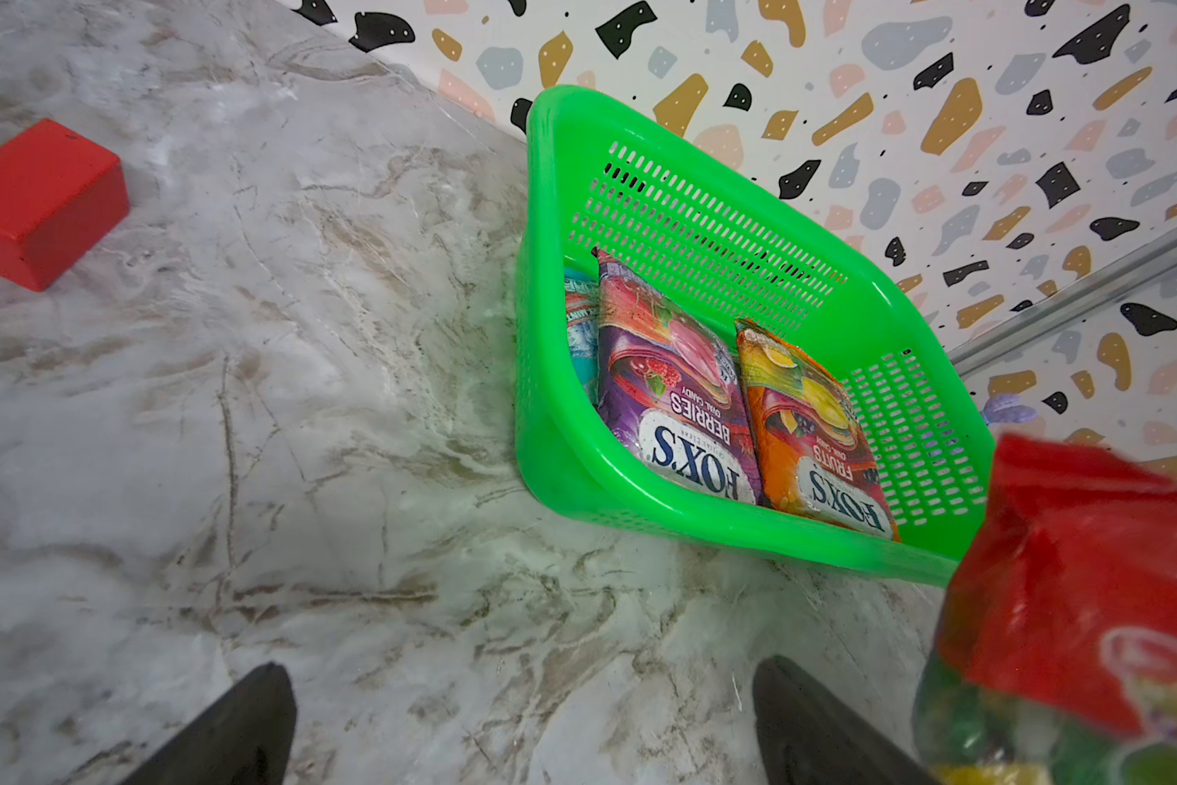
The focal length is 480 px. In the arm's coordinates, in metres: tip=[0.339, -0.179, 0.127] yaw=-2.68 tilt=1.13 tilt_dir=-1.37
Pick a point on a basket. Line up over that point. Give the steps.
Basket: at (632, 191)
Spot straight below the gripper: (379, 718)
Error right in the image ≈ 0.106 m
Error up in the image ≈ 0.286 m
Image right, in the arm's axes = (cos(yaw), sin(yaw)) = (cos(-2.68), sin(-2.68)) = (-0.895, -0.445)
Image up, in the arm's axes = (-sin(yaw), cos(yaw)) = (0.445, -0.895)
Move = error right * image right + error up * image up = 0.106 * (-0.895, -0.445) + 0.286 * (0.445, -0.895) = (0.032, -0.303) m
Target = tip + move = (0.339, -0.179) + (0.032, -0.303) = (0.371, -0.482) m
Length of the move = sqrt(0.032^2 + (-0.303)^2) = 0.305 m
Lined up already (within 0.02 m)? 0.305 >= 0.02, so no
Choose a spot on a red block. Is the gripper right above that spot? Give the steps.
Red block: at (37, 200)
Spot straight below the gripper: (379, 718)
Error right in the image ≈ -0.159 m
Error up in the image ≈ 0.152 m
Image right, in the arm's axes = (cos(yaw), sin(yaw)) = (cos(-2.68), sin(-2.68)) = (-0.895, -0.445)
Image up, in the arm's axes = (-sin(yaw), cos(yaw)) = (0.445, -0.895)
Move = error right * image right + error up * image up = -0.159 * (-0.895, -0.445) + 0.152 * (0.445, -0.895) = (0.210, -0.065) m
Target = tip + move = (0.339, -0.179) + (0.210, -0.065) = (0.549, -0.244) m
Length of the move = sqrt(0.210^2 + (-0.065)^2) = 0.220 m
Lined up (within 0.02 m)? 0.220 >= 0.02, so no
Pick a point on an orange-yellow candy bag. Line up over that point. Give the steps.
Orange-yellow candy bag: at (821, 475)
Spot straight below the gripper: (379, 718)
Error right in the image ≈ 0.236 m
Error up in the image ≈ 0.122 m
Image right, in the arm's axes = (cos(yaw), sin(yaw)) = (cos(-2.68), sin(-2.68)) = (-0.895, -0.445)
Image up, in the arm's axes = (-sin(yaw), cos(yaw)) = (0.445, -0.895)
Move = error right * image right + error up * image up = 0.236 * (-0.895, -0.445) + 0.122 * (0.445, -0.895) = (-0.157, -0.214) m
Target = tip + move = (0.339, -0.179) + (-0.157, -0.214) = (0.182, -0.393) m
Length of the move = sqrt((-0.157)^2 + (-0.214)^2) = 0.265 m
Lined up already (within 0.02 m)? 0.265 >= 0.02, so no
